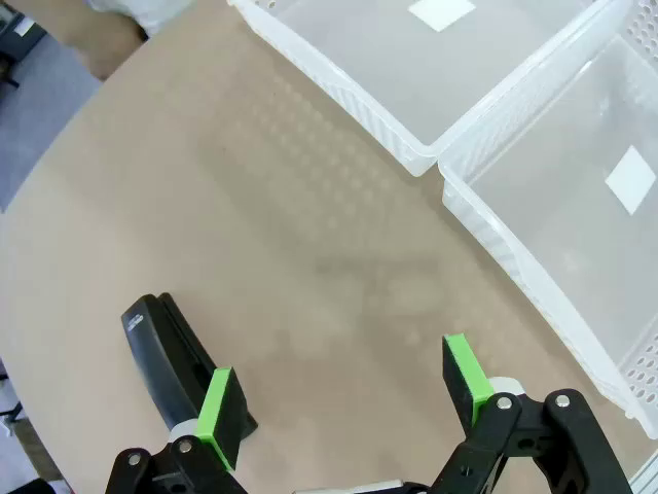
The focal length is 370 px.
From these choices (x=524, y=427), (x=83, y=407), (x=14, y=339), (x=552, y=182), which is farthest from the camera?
(x=14, y=339)

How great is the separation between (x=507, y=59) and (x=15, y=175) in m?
2.06

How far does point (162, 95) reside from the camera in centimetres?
28.4

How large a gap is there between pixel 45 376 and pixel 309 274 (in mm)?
286

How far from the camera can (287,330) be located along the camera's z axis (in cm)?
24.8

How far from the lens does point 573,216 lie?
8.88 inches

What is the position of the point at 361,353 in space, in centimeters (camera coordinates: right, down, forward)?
(2.1, 6.6, 24.0)

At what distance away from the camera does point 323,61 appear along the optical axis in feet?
0.60

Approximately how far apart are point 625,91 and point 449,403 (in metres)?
0.30

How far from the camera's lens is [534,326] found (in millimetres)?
225

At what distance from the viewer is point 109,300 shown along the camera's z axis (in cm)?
27.1

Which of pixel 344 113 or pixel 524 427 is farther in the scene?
pixel 344 113

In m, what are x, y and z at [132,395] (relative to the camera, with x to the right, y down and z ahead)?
(-0.161, 0.116, 0.260)

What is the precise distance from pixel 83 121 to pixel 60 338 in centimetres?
20.9

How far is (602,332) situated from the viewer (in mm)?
214

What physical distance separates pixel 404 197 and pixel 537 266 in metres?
0.11

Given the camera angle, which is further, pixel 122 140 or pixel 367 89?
pixel 122 140

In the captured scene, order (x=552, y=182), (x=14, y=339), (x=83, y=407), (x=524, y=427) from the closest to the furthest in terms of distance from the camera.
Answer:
(x=524, y=427) < (x=552, y=182) < (x=83, y=407) < (x=14, y=339)

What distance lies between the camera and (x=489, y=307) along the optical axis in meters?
0.23

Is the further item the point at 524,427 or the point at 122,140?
the point at 122,140

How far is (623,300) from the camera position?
0.701 ft

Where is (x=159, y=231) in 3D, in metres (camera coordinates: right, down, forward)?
(-0.132, -0.017, 0.270)

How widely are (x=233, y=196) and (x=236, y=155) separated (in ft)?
0.10
